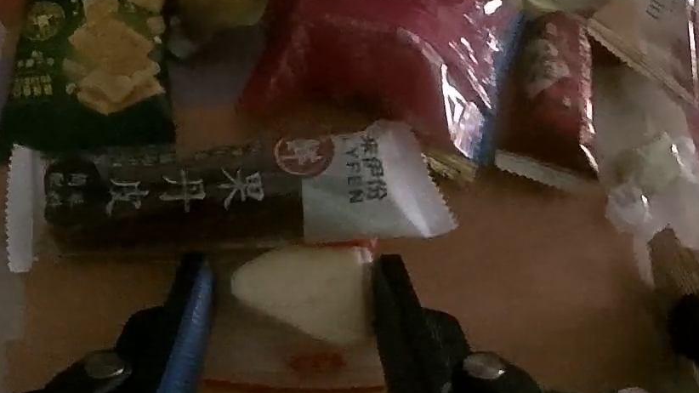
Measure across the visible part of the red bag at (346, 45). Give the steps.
Actual span ~ 6.4 cm
Edge pixels: (265, 24), (497, 86)
Span in the image = sqrt((497 - 265)**2 + (86 - 24)**2) = 240 px
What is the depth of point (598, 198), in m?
0.147
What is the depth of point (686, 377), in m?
0.125
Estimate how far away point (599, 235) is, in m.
0.142
